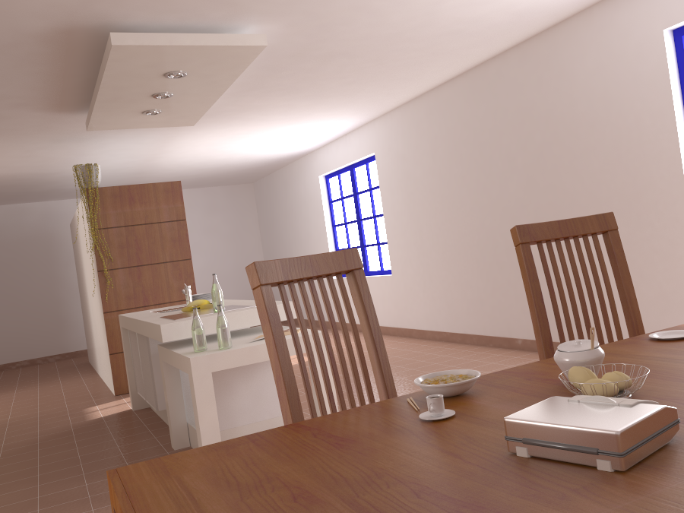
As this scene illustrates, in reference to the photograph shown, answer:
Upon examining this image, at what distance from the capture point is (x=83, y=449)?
14.8 feet

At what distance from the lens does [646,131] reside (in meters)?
4.34

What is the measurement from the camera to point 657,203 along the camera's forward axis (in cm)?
434

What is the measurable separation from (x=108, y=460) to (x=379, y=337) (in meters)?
3.07

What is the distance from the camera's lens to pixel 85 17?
3.63m

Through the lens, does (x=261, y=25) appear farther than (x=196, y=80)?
No

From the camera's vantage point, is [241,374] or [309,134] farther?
[309,134]

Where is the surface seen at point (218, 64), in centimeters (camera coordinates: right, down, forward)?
(-79, -123, 434)

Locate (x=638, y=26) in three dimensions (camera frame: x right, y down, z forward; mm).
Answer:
(1912, -1479, 4283)

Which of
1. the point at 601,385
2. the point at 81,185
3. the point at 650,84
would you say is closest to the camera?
the point at 601,385

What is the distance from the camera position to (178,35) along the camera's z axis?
3864 millimetres

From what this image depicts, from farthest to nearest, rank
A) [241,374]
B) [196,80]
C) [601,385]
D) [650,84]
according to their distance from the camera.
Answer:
[196,80] > [650,84] > [241,374] > [601,385]

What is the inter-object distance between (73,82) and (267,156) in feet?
15.1

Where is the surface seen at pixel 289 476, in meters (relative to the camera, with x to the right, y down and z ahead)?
(-0.08, 0.32, 1.00)

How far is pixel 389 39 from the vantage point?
15.5 feet

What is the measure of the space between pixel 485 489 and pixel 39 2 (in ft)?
11.2

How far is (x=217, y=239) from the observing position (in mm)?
11745

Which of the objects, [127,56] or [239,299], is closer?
[127,56]

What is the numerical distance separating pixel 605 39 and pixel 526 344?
8.31 ft

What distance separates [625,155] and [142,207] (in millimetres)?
4443

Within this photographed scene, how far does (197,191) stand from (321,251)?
3.19 meters

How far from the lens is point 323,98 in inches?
247

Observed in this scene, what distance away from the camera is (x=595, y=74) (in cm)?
466
